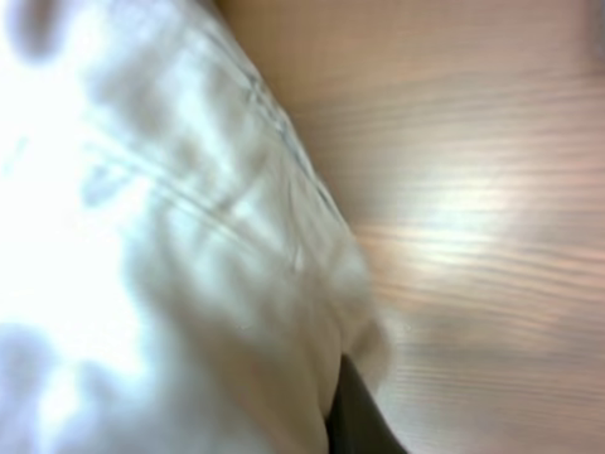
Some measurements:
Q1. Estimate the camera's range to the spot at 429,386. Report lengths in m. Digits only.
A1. 0.283

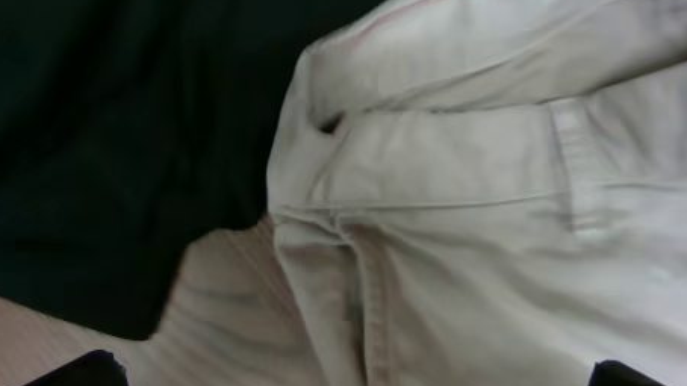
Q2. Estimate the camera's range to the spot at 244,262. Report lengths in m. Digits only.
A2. 0.214

